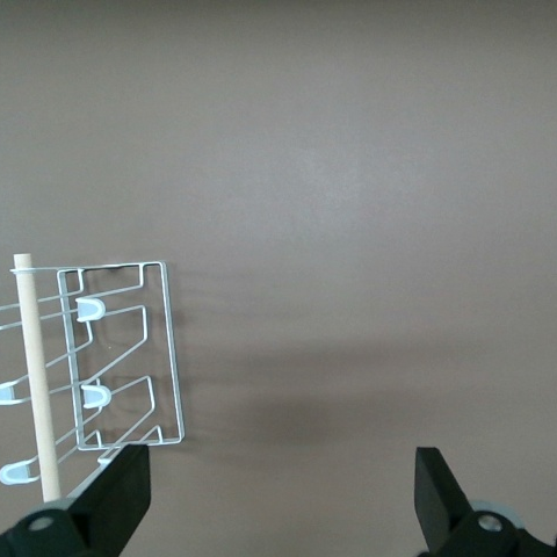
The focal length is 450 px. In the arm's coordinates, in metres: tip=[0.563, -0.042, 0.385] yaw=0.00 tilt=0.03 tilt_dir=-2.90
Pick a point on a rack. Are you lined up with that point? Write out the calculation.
Rack: at (168, 348)
Spot straight below the gripper: (316, 303)
Error right in the image ≈ -0.185 m
Error up in the image ≈ -0.054 m
Image right, in the arm's axes = (cos(yaw), sin(yaw)) = (cos(0.00), sin(0.00)) = (1.000, 0.000)
Image up, in the arm's axes = (-sin(yaw), cos(yaw)) = (0.000, 1.000)
Move = error right · image right + error up · image up = -0.185 · (1.000, 0.000) + (-0.054) · (0.000, 1.000) = (-0.185, -0.054) m
New position = tip + move = (0.563, -0.042) + (-0.185, -0.054) = (0.378, -0.096) m
Length of the move = √((-0.185)² + (-0.054)²) = 0.193 m
Lined up (within 0.02 m)? 0.193 ≥ 0.02, so no
